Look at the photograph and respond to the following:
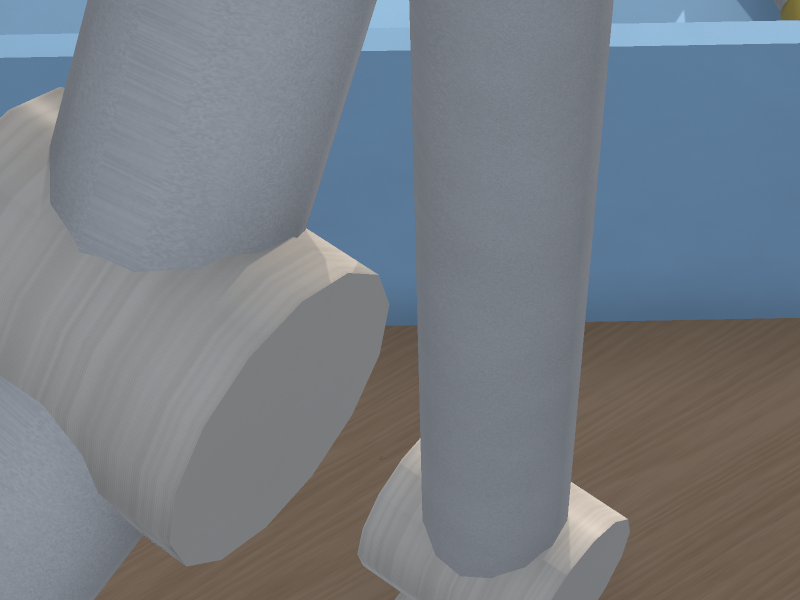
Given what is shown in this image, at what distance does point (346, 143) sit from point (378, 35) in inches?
2.07

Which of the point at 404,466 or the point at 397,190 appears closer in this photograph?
the point at 404,466

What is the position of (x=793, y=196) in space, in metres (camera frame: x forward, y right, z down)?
(0.871, 0.141, -0.037)

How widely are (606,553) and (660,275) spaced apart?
0.188 metres

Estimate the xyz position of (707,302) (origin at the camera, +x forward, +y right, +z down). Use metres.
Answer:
(0.930, 0.118, 0.001)

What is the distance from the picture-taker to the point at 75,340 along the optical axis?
38.8cm

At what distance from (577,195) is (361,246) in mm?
331

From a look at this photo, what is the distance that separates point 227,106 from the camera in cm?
37.7

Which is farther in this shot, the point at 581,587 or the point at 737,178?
the point at 737,178

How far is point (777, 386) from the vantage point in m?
0.924

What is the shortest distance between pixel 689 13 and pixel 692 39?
0.225 m

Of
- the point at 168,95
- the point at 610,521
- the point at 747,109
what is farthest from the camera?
the point at 747,109

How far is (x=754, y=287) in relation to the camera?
92.2 cm

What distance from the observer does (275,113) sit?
14.98 inches

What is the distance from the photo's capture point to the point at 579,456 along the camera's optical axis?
90.8cm

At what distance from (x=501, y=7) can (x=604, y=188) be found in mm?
373

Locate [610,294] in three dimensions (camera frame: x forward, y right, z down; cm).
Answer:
(92.4, 8.0, -0.2)

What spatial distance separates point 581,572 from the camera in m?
0.736

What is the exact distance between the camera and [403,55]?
2.620 ft

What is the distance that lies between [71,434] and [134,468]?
1.4 centimetres

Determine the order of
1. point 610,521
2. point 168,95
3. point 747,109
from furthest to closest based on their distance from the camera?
point 747,109 → point 610,521 → point 168,95

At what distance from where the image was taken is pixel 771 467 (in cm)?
90.5
